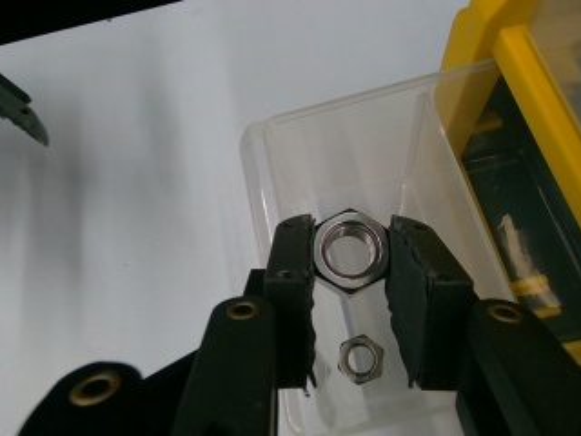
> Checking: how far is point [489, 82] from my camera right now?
15cm
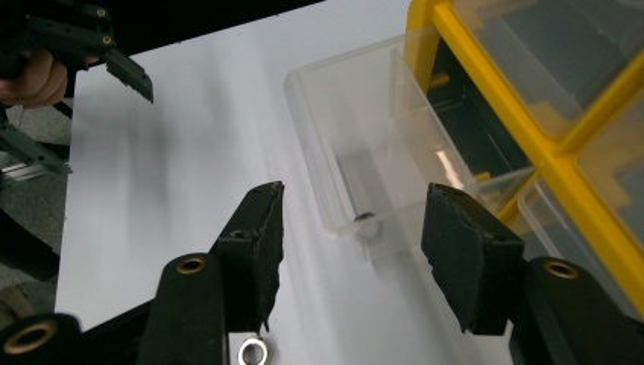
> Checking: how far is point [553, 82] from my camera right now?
14cm
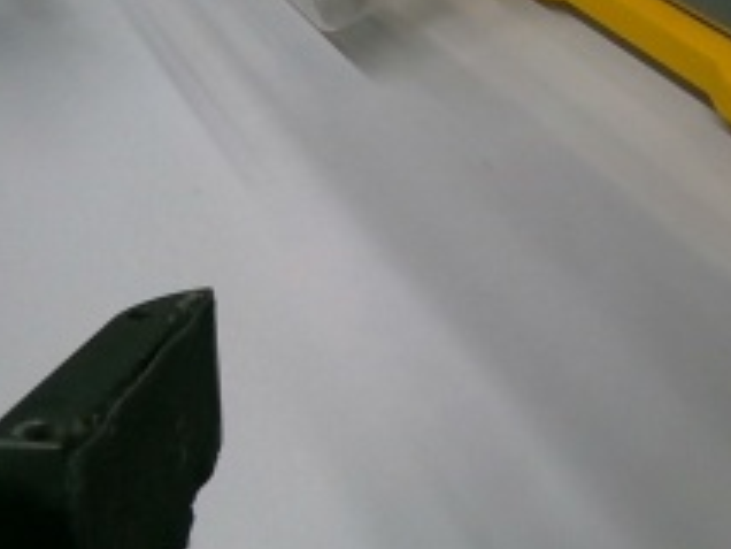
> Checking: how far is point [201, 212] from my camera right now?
27cm
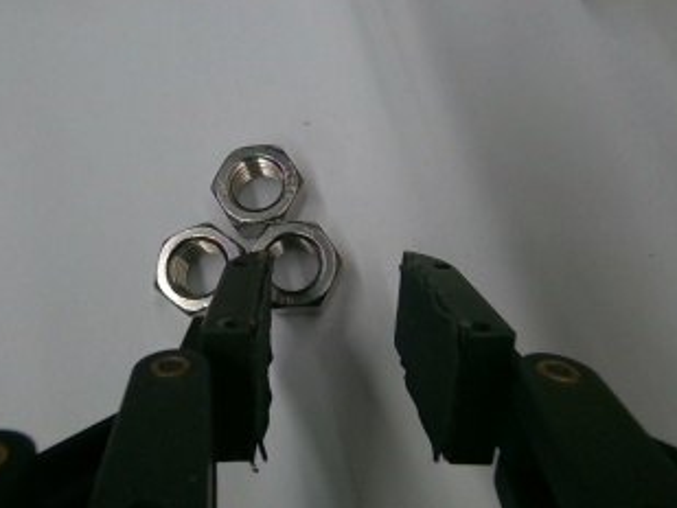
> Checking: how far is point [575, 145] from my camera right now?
14cm
